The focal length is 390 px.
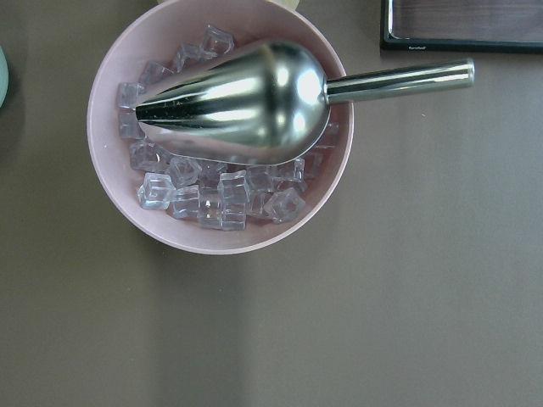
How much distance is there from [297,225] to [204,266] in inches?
5.41

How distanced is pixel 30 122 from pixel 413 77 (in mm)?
366

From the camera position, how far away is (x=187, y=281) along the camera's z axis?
0.388 metres

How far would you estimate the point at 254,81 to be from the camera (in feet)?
0.915

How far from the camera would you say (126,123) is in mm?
326

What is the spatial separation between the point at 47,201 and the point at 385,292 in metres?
0.349

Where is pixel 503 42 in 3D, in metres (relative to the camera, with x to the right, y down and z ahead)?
(0.221, -0.153, 0.374)

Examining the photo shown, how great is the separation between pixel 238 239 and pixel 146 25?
182 millimetres

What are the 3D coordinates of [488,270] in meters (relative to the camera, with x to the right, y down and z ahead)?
(0.207, 0.066, 0.377)

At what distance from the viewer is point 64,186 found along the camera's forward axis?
39.5 cm

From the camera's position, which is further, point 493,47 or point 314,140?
point 493,47

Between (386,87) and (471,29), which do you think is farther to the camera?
(471,29)

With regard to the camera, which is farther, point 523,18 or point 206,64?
point 523,18

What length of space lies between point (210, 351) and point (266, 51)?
28.1 centimetres

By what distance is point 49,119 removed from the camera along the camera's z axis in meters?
0.398

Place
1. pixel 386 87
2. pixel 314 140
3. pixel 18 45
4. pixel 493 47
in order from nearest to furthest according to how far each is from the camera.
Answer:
pixel 386 87 → pixel 314 140 → pixel 493 47 → pixel 18 45

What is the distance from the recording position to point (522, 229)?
377mm

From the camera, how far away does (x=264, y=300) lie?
15.12 inches

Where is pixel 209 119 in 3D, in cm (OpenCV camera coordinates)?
(-4.6, -6.2, 29.1)

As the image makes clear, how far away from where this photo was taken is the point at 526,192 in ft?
1.240

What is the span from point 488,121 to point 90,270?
0.418 meters

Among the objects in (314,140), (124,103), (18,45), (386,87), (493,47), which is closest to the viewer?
(386,87)

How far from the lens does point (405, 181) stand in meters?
0.382
